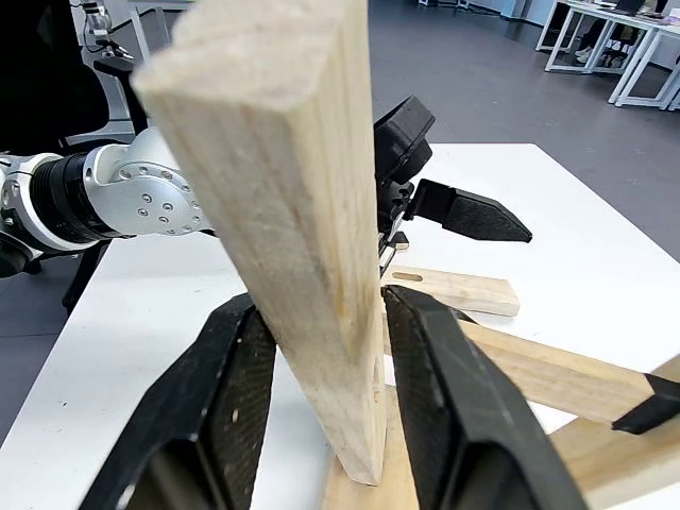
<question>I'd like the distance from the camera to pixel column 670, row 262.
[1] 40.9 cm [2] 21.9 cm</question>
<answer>1</answer>
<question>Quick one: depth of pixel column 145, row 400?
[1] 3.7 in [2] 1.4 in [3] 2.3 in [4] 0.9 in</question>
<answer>3</answer>
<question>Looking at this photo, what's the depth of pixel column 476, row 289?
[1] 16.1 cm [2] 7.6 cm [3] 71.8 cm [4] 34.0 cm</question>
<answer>4</answer>
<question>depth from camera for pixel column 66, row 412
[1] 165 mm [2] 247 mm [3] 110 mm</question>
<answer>2</answer>
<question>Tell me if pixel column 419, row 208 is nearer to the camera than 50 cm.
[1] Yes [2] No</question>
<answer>1</answer>
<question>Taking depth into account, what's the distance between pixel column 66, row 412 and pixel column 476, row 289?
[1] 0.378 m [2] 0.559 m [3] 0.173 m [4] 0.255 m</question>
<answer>1</answer>
